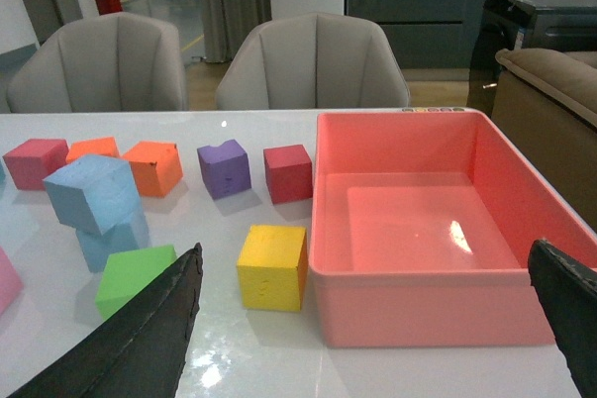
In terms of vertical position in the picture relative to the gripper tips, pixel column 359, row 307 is further down.
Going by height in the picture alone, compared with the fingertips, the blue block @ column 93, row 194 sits higher.
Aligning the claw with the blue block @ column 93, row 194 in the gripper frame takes 239 millimetres to the left and 158 millimetres down.
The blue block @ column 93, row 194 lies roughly 385 millimetres from the fingertips.
